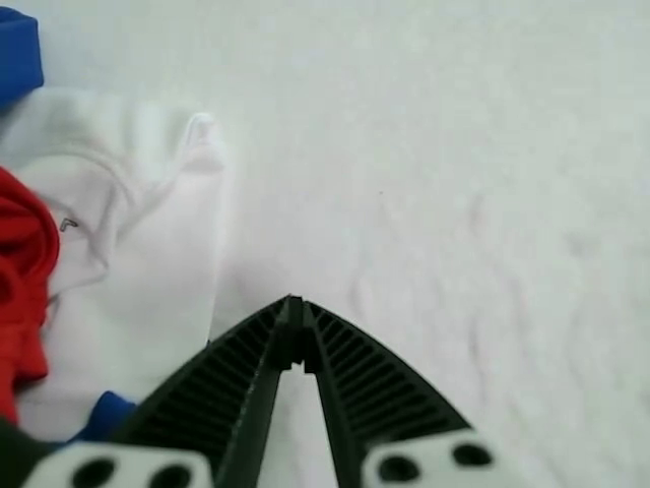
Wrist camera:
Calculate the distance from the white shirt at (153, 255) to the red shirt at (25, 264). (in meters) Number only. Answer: 0.035
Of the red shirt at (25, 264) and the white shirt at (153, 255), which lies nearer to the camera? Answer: red shirt
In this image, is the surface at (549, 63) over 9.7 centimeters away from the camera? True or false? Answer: true
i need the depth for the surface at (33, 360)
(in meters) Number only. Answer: 0.117
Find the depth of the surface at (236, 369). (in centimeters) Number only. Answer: 9.8
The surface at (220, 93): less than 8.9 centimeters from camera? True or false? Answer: false
